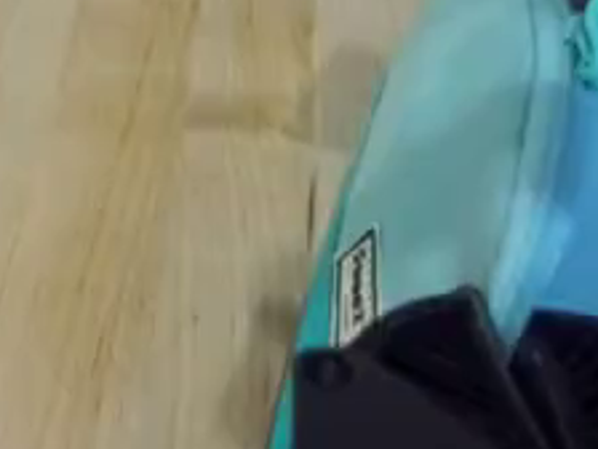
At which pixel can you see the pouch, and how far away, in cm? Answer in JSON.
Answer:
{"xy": [484, 196], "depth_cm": 22.6}

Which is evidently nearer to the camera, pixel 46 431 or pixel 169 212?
pixel 46 431

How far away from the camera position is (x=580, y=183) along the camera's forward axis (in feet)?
0.766

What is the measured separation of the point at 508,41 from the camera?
0.252 metres

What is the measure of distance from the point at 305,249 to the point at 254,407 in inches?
2.37

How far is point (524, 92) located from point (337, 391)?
0.417 ft

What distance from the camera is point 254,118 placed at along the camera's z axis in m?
0.350

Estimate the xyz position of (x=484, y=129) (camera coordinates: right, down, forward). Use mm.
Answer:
(45, -23, 238)

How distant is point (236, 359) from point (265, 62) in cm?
13.2

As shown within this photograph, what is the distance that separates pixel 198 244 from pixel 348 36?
12.2 cm

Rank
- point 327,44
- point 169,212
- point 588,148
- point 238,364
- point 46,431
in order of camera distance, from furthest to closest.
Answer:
point 327,44 > point 169,212 > point 238,364 > point 46,431 > point 588,148

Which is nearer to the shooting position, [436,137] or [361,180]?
[436,137]

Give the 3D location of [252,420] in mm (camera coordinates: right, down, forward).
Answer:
(-13, 55, 274)

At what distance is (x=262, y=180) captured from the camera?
332 millimetres

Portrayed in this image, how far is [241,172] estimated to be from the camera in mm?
333

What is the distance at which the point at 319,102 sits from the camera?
1.183ft

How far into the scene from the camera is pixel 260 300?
0.300m

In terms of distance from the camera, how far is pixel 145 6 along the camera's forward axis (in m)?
0.382
